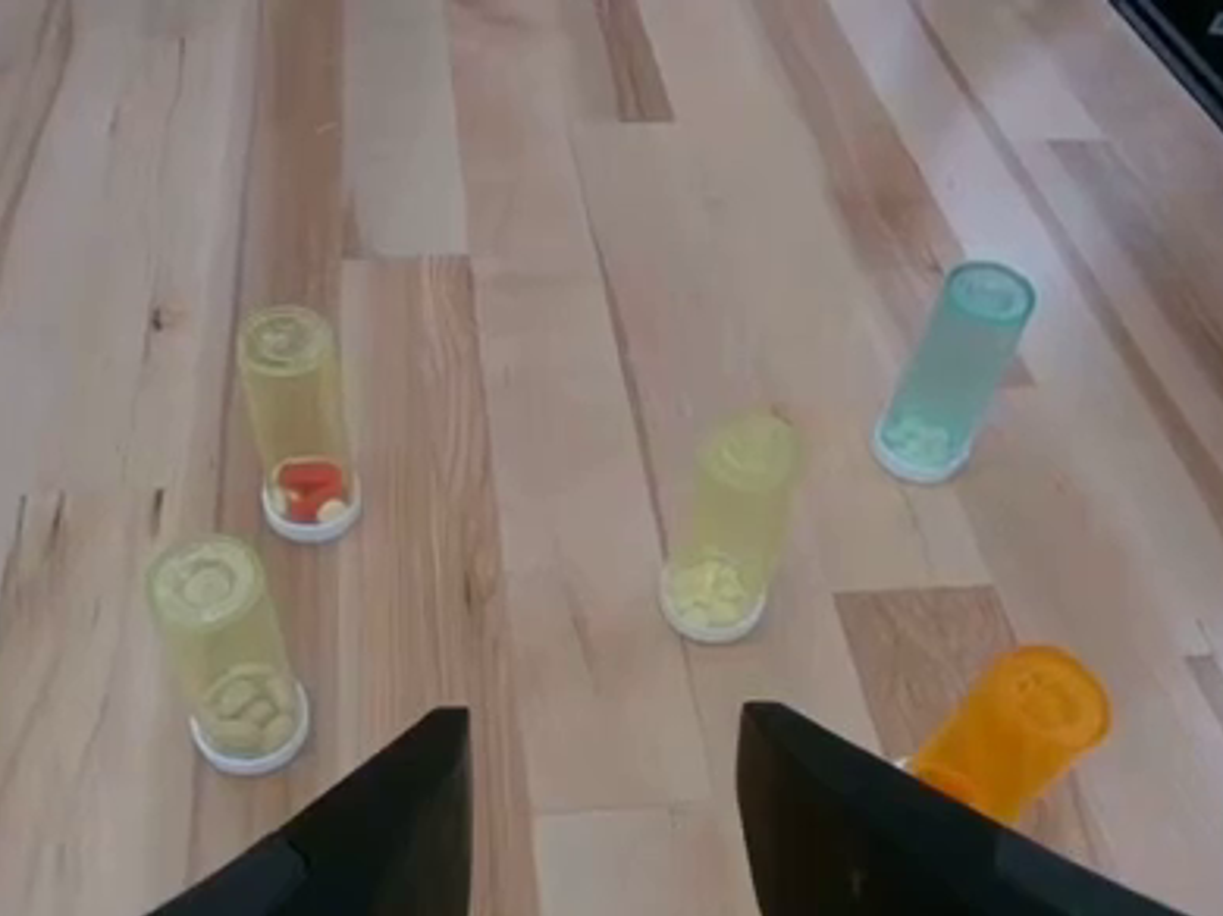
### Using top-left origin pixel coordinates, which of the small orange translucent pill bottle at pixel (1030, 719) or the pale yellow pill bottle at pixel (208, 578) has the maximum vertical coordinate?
the small orange translucent pill bottle

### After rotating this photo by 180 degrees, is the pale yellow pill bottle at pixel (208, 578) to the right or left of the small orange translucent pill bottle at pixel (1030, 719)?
right

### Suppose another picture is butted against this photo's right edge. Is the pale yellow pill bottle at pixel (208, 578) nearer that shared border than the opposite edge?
no

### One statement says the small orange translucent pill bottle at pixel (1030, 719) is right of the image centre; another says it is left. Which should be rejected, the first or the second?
the second

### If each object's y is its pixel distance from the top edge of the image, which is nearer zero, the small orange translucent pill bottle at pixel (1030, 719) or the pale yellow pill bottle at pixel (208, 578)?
the pale yellow pill bottle

